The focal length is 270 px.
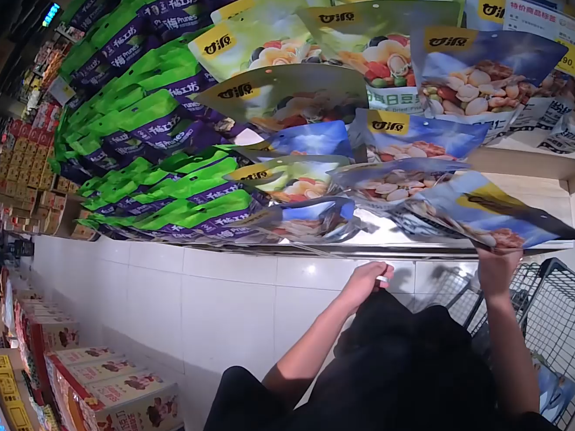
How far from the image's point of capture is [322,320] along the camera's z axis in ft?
1.42

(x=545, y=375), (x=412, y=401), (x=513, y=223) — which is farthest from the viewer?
(x=545, y=375)

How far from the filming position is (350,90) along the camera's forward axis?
0.34 meters

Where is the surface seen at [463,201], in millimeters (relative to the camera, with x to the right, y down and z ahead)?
(151, -14, 196)

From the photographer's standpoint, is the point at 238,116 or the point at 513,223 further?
the point at 238,116

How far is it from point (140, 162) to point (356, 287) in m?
0.63

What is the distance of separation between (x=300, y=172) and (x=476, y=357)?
42.4 centimetres

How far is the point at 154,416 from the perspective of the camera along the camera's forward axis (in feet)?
3.97

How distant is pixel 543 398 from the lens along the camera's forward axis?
0.33 metres

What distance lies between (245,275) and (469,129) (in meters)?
1.44

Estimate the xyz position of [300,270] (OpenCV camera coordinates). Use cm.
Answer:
(6.7, 30.5, 147.1)

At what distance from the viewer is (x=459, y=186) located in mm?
178

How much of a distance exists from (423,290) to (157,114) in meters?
1.31

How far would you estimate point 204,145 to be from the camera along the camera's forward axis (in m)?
0.57

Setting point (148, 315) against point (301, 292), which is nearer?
point (301, 292)

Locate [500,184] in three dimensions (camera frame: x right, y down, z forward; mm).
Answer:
(475, -83, 466)

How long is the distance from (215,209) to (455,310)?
47.91 inches

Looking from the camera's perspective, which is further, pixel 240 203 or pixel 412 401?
pixel 240 203

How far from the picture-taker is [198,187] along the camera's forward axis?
543 mm

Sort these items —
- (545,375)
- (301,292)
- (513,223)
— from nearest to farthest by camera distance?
1. (513,223)
2. (545,375)
3. (301,292)

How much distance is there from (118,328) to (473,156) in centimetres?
265.6

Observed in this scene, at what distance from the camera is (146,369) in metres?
1.65

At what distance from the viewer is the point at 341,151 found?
18.24 inches
